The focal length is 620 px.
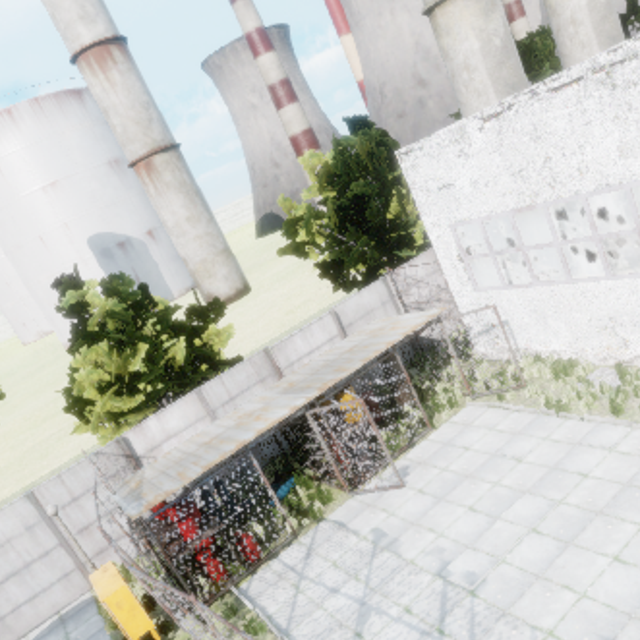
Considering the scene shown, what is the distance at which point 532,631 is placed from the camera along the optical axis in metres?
10.1

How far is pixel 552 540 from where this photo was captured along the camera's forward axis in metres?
12.0

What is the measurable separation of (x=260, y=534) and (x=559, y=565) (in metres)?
9.14

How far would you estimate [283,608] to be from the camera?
14059 millimetres

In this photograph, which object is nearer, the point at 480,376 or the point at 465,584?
the point at 465,584

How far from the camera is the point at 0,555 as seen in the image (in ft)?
60.3

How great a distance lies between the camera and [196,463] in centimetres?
1623

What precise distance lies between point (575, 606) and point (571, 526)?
2151 millimetres

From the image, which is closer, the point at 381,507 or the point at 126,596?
the point at 126,596

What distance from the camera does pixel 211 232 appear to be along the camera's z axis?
6843 cm

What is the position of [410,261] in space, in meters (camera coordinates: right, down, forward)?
(3.84, -2.31, 25.66)

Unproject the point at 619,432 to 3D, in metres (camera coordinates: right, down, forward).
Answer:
(7.29, 2.75, 14.29)

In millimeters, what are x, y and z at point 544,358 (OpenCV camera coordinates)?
(7305, 1307, 19467)

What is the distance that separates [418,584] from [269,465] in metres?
10.5

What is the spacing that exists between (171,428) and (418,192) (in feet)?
37.6

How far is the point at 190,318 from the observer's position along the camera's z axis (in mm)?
23701

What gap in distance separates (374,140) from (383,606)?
20.2m

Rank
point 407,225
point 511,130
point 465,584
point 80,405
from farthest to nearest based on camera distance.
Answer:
point 407,225, point 80,405, point 511,130, point 465,584

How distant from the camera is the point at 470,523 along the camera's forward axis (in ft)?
45.1

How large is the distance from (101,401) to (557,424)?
14.6 metres

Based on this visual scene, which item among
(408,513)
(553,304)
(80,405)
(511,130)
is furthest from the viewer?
(80,405)

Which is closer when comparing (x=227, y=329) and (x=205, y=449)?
(x=205, y=449)

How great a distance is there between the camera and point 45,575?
1892cm
